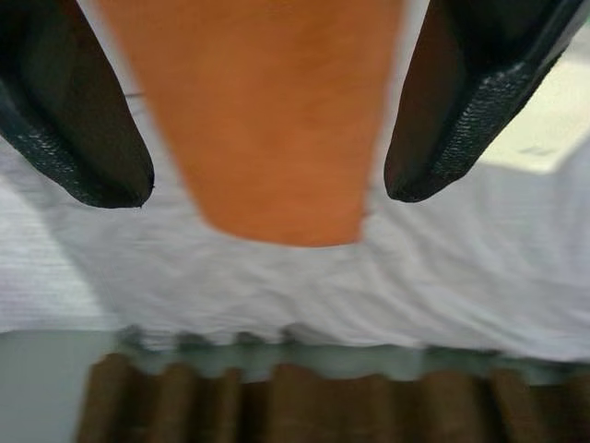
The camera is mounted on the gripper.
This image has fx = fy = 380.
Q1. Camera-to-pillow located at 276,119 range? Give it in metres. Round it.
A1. 0.31

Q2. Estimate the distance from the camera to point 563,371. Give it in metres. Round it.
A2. 0.91

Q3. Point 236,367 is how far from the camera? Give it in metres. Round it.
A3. 0.84

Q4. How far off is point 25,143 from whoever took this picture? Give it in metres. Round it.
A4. 0.06

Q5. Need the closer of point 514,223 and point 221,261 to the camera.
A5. point 514,223

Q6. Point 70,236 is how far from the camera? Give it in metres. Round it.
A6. 0.62

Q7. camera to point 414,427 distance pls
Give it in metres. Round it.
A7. 0.84

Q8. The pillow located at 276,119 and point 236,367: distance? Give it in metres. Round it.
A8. 0.68

